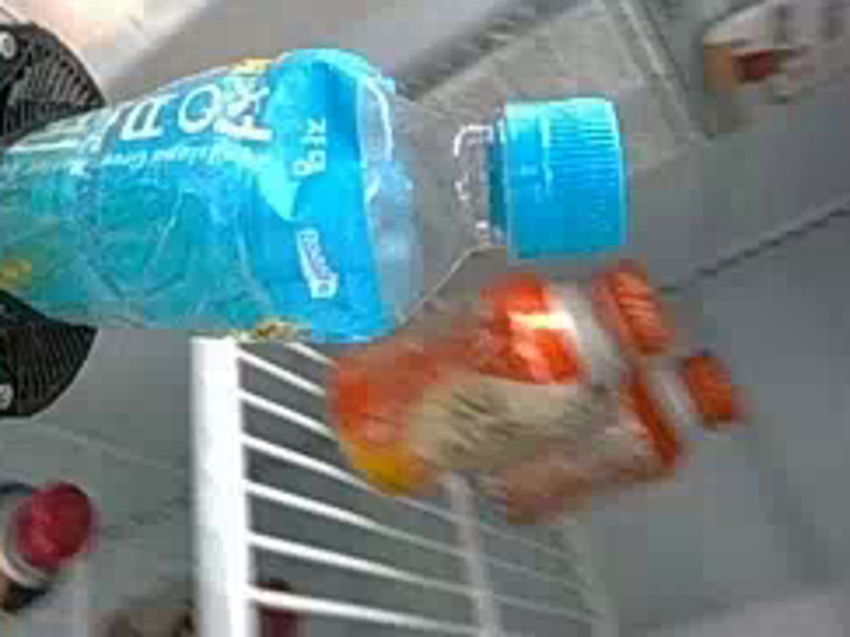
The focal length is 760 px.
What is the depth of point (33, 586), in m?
0.358
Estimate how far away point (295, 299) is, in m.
0.137
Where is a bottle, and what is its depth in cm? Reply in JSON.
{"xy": [257, 208], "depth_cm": 13.2}
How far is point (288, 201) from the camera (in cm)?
13.2
